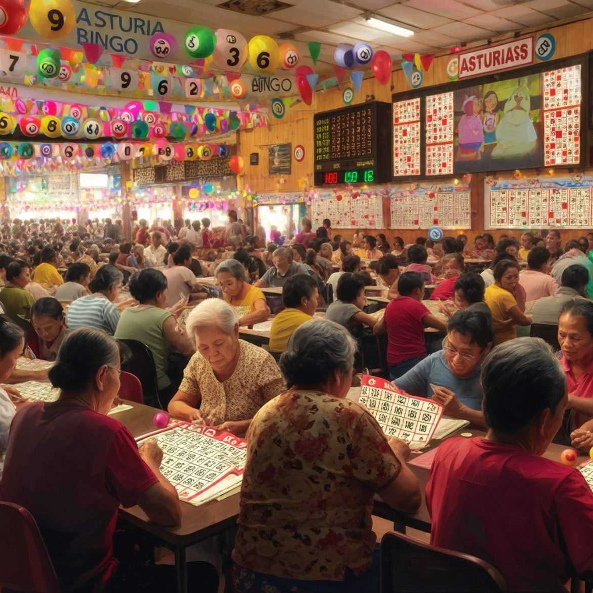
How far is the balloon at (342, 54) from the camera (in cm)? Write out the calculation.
Opposite edges: (344, 43), (344, 68)
Real size ~ 30.9 cm
Size in the image = 68 - 43 = 25 px
Focal length ~ 660 px
Depth = focal length * real size / size in the image = 660 * 30.9 / 25 = 815.8 cm
